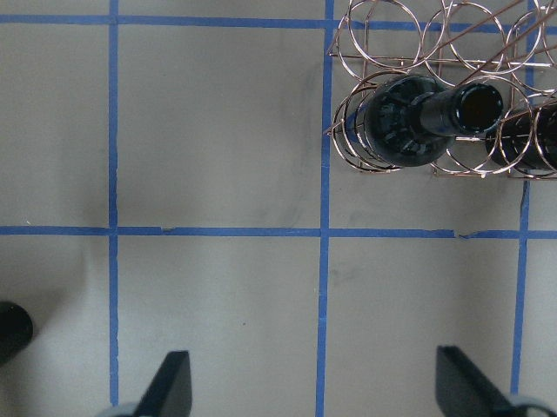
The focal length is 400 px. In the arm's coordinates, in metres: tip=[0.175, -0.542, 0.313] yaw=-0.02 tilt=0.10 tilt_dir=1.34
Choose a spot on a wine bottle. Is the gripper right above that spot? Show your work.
Wine bottle: pixel (414, 119)
Going straight down, the gripper lands at: (286, 258)
Error right in the picture ≈ 0.082 m
Error up in the picture ≈ 0.118 m
Picture right, in the arm's axes = (cos(yaw), sin(yaw)) = (cos(-0.02), sin(-0.02)) = (1.000, -0.020)
Picture up, in the arm's axes = (-sin(yaw), cos(yaw)) = (0.020, 1.000)
Move = error right · picture right + error up · picture up = 0.082 · (1.000, -0.020) + 0.118 · (0.020, 1.000) = (0.084, 0.116) m
Target = tip + move = (0.175, -0.542) + (0.084, 0.116) = (0.259, -0.426) m
Distance to move = √(0.084² + 0.116²) = 0.143 m
Lined up (within 0.02 m)? 0.143 ≥ 0.02, so no
